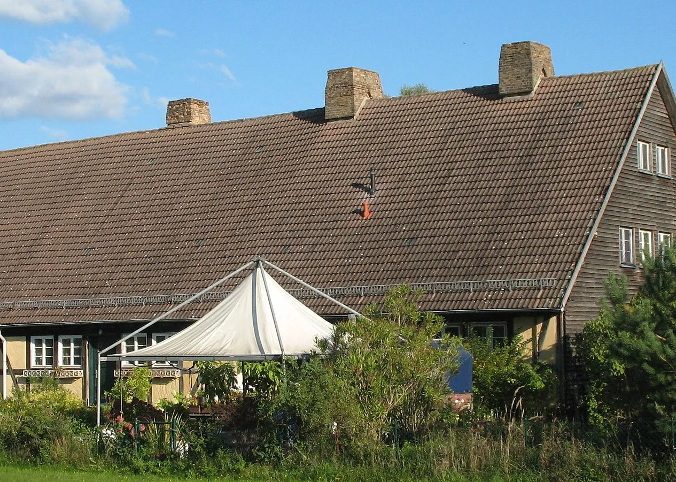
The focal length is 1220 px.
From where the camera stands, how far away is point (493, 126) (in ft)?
108

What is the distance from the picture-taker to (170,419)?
864 inches

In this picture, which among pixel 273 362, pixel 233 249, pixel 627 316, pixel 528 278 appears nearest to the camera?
pixel 627 316

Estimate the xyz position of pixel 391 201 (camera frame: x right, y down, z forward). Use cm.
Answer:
(140, -102, 3203)

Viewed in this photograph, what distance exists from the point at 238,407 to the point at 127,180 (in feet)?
60.8

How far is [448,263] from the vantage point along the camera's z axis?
29.0 m

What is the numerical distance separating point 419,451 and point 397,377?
1.64m

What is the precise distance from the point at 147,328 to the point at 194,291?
1705 mm

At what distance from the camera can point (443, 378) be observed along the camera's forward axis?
2085 centimetres

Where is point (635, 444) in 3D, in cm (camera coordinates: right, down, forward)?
(440, 301, 1815)

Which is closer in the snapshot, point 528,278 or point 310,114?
point 528,278

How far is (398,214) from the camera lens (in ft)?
103

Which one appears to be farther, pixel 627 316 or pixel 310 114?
pixel 310 114

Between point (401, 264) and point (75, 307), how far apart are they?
376 inches

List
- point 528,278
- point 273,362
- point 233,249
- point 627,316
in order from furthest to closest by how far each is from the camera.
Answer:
point 233,249
point 528,278
point 273,362
point 627,316

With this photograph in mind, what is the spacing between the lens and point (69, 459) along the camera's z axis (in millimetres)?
21672

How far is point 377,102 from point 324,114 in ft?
5.33

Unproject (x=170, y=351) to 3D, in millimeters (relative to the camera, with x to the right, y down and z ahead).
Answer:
(-3163, 2092, 22902)

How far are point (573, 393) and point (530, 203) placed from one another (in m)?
4.90

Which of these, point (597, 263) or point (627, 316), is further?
point (597, 263)

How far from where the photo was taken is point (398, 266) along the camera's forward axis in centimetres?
2968

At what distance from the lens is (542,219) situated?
28.8 meters

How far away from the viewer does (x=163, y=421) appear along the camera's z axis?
73.1ft
